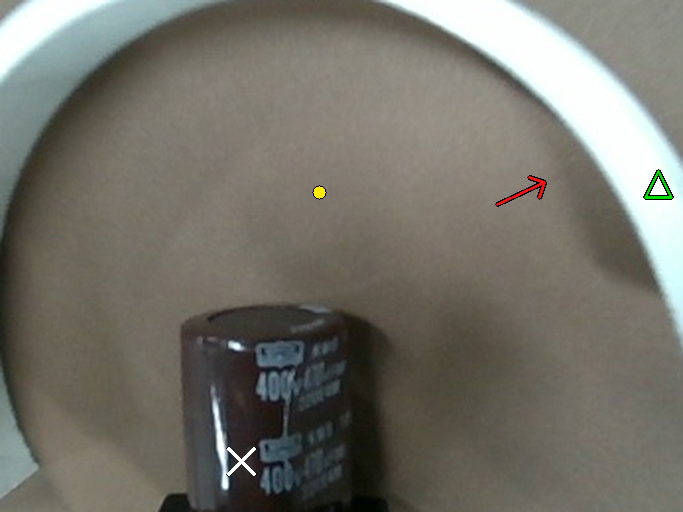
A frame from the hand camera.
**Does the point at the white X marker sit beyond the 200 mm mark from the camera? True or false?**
false

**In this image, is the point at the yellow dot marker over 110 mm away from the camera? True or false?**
true

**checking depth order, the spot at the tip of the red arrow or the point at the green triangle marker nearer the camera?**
The closer one is the point at the green triangle marker.

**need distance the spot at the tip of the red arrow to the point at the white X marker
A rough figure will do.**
roughly 71 mm

